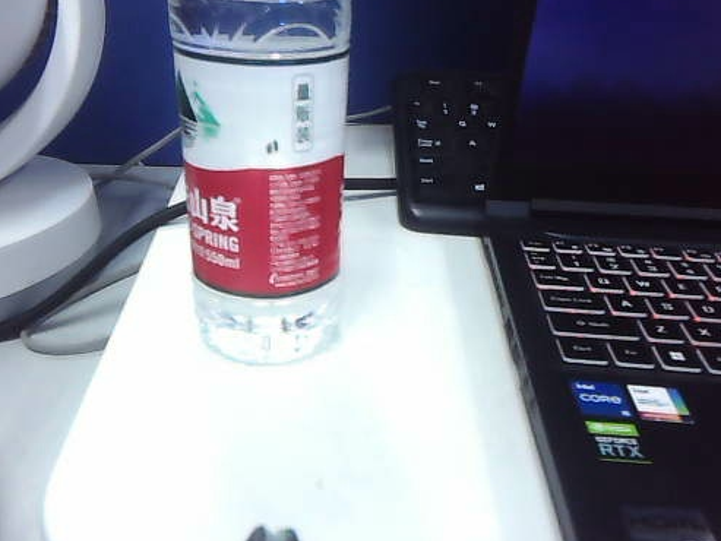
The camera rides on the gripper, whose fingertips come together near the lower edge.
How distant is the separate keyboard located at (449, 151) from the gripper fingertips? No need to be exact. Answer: My estimate: 362 mm.
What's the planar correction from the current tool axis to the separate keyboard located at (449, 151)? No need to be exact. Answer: It's 78 mm to the right and 62 mm down in the gripper's frame.
